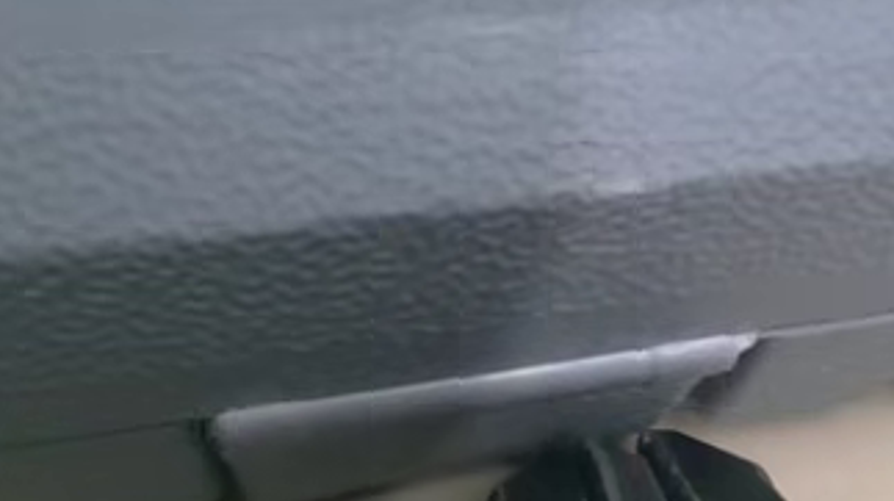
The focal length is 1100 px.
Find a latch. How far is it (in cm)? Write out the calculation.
Location: (469, 424)
Edges: (223, 465), (694, 392)
Apparent size = √((694 − 223)² + (465 − 392)²) = 477 px
Actual size ≈ 3.5 cm
Distance from the camera = focal length × actual size / apparent size = 1100 × 3.5 / 477 = 8.1 cm
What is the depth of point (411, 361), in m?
0.072
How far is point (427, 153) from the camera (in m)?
0.061
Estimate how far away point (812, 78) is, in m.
0.069
